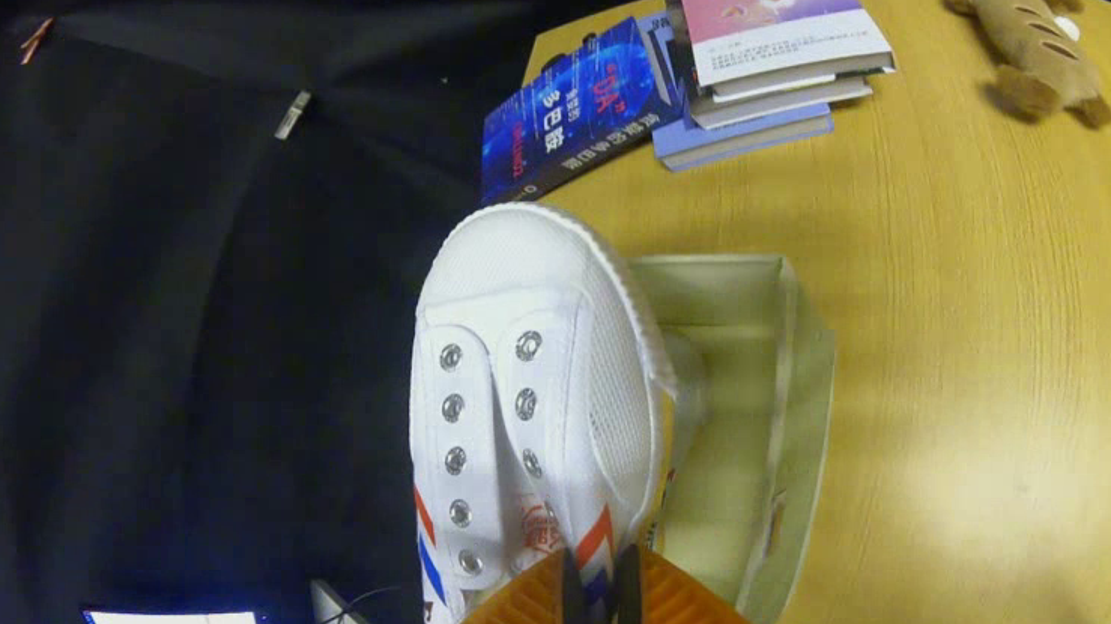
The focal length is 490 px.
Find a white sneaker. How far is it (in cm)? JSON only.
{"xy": [543, 373], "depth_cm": 12.7}
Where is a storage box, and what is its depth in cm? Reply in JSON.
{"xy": [737, 516], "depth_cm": 36.6}
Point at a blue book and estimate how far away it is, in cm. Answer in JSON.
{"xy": [597, 98], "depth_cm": 43.4}
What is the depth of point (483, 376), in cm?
13.1
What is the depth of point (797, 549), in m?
0.31
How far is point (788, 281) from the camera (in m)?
0.21
